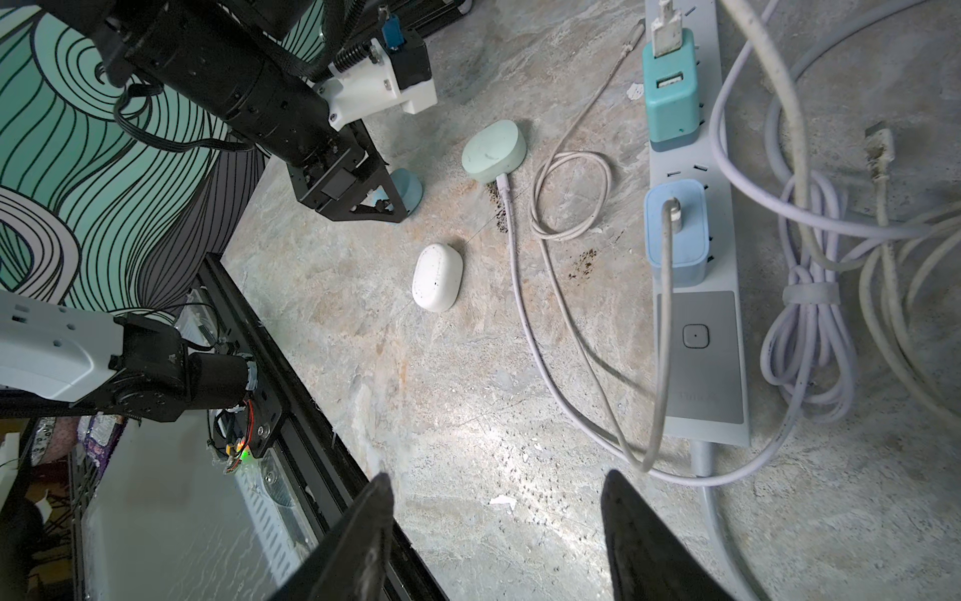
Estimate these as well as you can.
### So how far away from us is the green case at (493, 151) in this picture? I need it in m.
About 0.298 metres.

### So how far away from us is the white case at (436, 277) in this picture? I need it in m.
About 0.297 metres.

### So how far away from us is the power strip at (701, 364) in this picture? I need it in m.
About 0.184 metres.

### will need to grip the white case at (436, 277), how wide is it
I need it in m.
About 0.044 metres.

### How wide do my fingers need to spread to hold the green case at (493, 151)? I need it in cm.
About 5.9 centimetres.

